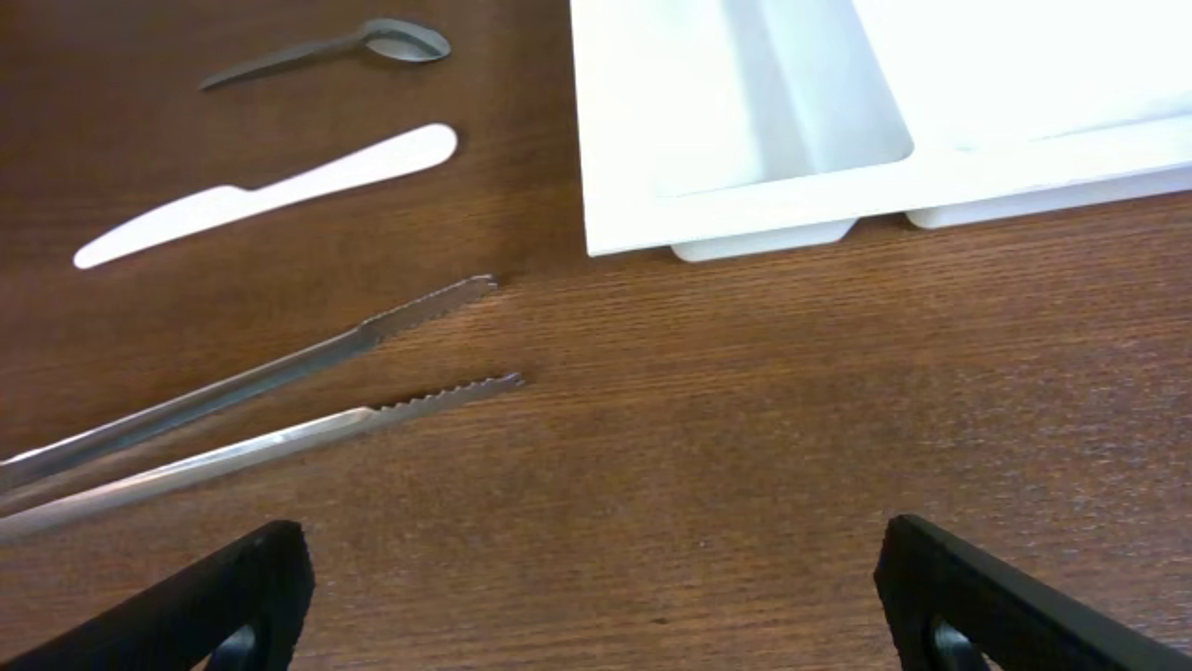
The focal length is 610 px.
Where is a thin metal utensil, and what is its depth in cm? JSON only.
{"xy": [358, 420], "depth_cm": 20.3}
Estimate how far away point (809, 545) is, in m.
0.164
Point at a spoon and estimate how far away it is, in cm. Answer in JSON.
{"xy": [403, 40], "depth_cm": 28.9}
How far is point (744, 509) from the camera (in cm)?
17.1
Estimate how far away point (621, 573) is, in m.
0.169
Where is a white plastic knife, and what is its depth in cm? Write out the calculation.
Location: (412, 151)
Edges: (80, 248), (457, 138)
Size in pixels = √((457 − 80)² + (248 − 138)²) = 393 px
True size ≈ 17.5 cm
Distance = focal length × true size / size in pixels = 610 × 17.5 / 393 = 27.2 cm
